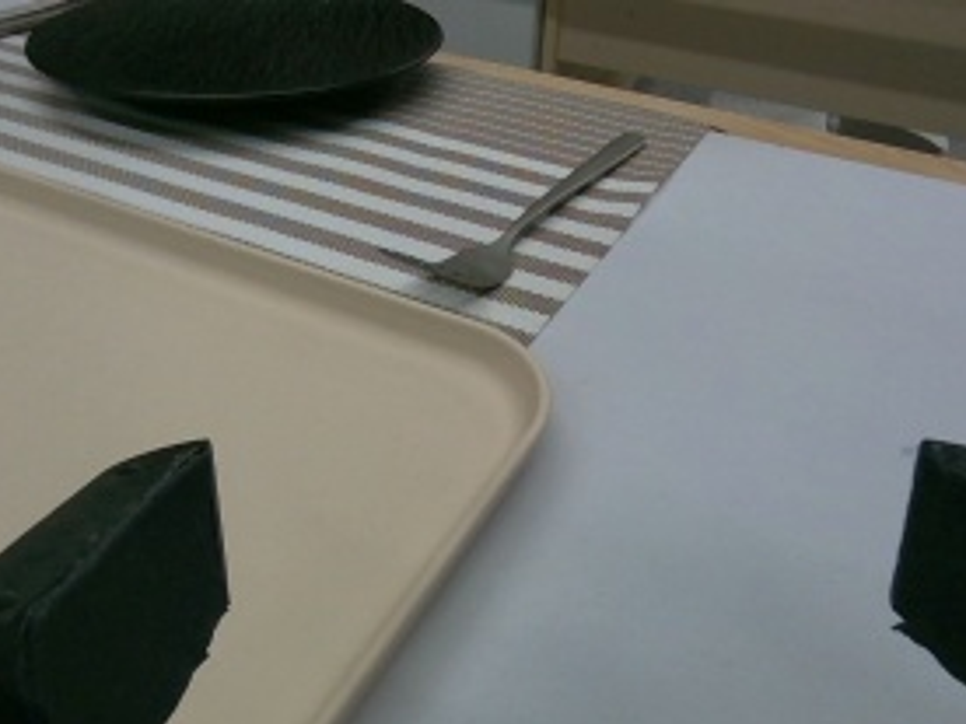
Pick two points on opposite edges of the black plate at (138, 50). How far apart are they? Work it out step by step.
Physical span ~ 19.7 cm
Opposite edges: (26, 52), (435, 52)
Apparent span = 435 - 26 = 409 px
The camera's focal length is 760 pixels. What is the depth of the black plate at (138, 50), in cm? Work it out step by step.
Distance = focal length * physical span / apparent span = 760 * 19.7 / 409 = 36.6 cm
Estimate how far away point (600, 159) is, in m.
0.340
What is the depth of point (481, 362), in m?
0.219
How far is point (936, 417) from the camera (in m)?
0.220
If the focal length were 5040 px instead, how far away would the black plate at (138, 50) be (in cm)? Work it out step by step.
Distance = focal length * physical span / apparent span = 5040 * 19.7 / 409 = 242.8 cm
